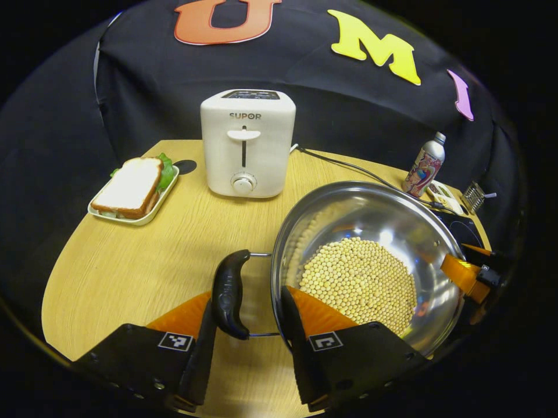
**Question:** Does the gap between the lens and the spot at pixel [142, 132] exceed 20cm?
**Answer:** yes

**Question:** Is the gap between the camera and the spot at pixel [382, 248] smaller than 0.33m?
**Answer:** yes

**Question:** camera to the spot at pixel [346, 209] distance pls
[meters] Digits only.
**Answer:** 0.22

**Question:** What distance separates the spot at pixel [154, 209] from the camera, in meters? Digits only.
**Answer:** 0.20

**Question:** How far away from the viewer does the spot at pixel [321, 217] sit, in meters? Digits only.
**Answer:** 0.20

